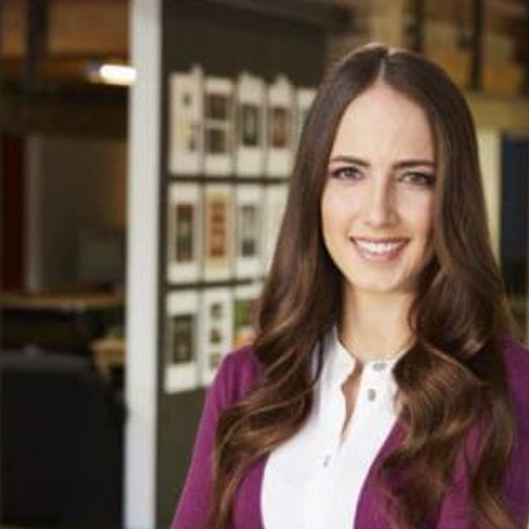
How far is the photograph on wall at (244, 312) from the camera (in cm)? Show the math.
Edge pixels: (246, 284), (245, 344)
Physical span ≈ 32.9 cm
Span in the image = sqrt((246 - 245)^2 + (344 - 284)^2) = 60 px
Focal length ≈ 1770 px
Distance = focal length * physical span / span in the image = 1770 * 32.9 / 60 = 970.5 cm
